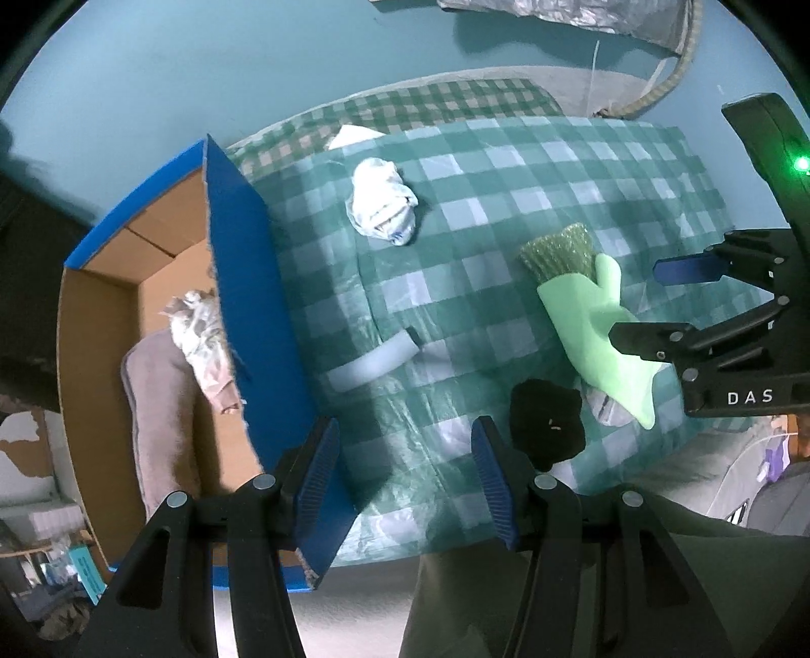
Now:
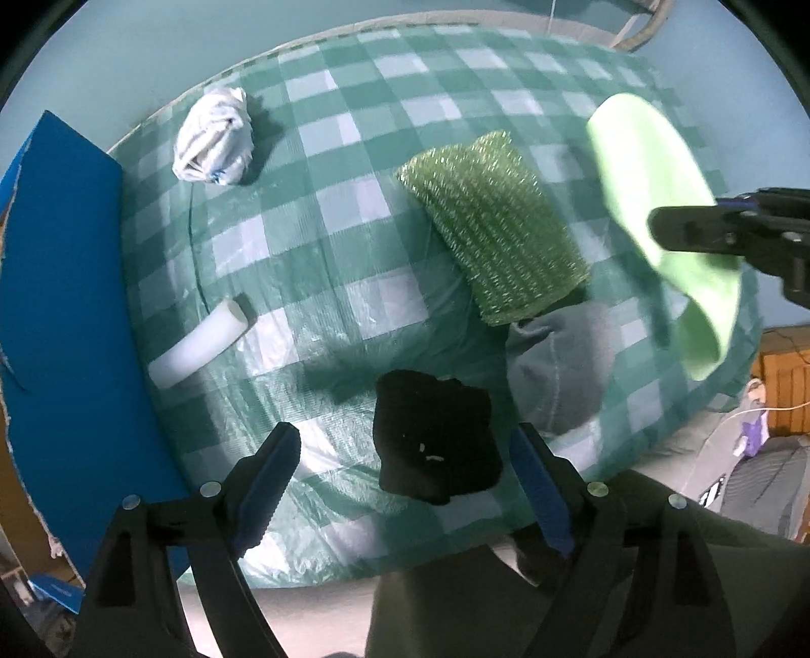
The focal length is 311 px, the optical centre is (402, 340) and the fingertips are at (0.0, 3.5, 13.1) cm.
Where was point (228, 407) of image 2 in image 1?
[394, 408]
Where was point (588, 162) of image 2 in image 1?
[632, 241]
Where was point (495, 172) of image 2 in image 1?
[577, 255]
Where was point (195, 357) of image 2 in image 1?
[376, 369]
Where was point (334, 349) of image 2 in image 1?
[479, 369]
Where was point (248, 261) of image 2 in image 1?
[414, 304]
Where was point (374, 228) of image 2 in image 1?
[502, 289]
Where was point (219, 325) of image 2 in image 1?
[399, 348]
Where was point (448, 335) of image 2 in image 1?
[549, 363]
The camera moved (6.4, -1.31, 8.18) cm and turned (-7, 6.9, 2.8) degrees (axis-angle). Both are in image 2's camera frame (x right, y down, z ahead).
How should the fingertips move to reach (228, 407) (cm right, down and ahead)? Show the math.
Match in image 1: (394, 408)
Lens distortion: too large to triangulate
Depth by eye ≈ 14.9 cm
Right of the camera ≈ -9.6 cm
Down from the camera ≈ 3.7 cm
From the fingertips = (right, down, depth) − fingertips = (-9.6, 3.7, 14.9) − (0.0, 3.5, 13.1) = (-9.6, 0.2, 1.8) cm
Between the fingers? no
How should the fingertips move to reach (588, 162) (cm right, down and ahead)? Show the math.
Match in image 1: (632, 241)
Lens distortion: too large to triangulate
Depth by eye ≈ 16.7 cm
Right of the camera ≈ 13.3 cm
Down from the camera ≈ -12.8 cm
From the fingertips = (right, down, depth) − fingertips = (13.3, -12.8, 16.7) − (0.0, 3.5, 13.1) = (13.3, -16.3, 3.6) cm
Between the fingers? no
